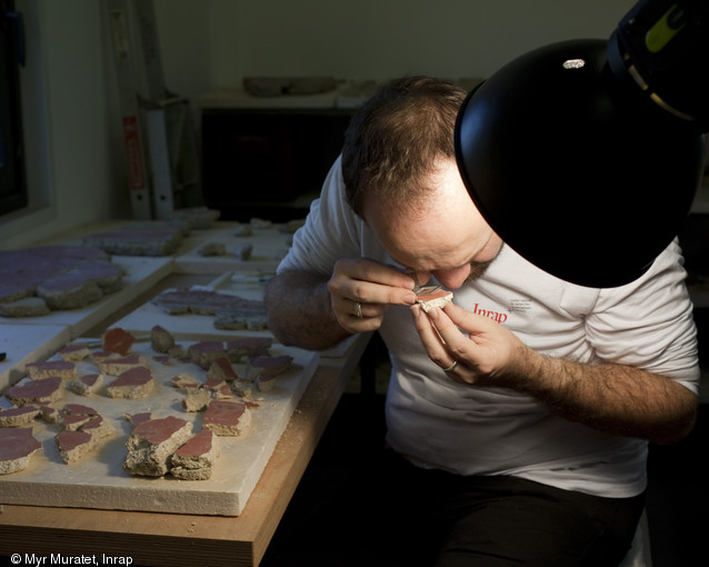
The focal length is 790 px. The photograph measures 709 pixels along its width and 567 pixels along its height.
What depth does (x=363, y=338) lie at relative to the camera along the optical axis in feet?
6.61

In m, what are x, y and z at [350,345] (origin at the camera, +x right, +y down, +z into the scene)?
(-0.01, 0.15, 1.88)

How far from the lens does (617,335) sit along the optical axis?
4.93ft

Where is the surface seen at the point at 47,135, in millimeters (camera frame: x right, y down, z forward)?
(-1104, -533, 2834)

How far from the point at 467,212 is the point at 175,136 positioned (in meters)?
2.56

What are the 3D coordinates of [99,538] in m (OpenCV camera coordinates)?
(-0.38, 0.38, 1.19)

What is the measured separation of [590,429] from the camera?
1.61 metres

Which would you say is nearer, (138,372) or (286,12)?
(138,372)

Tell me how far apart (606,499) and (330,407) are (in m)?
0.58

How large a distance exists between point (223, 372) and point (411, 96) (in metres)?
0.71

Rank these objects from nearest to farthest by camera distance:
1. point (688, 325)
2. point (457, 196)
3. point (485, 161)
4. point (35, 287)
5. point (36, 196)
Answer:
point (485, 161) < point (457, 196) < point (688, 325) < point (35, 287) < point (36, 196)

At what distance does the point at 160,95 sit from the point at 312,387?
2.25m

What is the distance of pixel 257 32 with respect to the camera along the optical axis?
13.4 ft

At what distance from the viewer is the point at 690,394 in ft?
4.87

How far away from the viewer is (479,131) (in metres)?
0.72

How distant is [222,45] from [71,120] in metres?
1.32

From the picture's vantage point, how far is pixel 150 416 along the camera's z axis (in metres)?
1.44

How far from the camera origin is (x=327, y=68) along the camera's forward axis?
4.06 m

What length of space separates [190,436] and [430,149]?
634 mm

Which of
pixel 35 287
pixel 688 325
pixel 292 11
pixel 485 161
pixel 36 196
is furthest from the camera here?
pixel 292 11

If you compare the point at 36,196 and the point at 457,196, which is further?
the point at 36,196

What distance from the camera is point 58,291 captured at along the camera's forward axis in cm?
208

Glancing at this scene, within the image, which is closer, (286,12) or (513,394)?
(513,394)
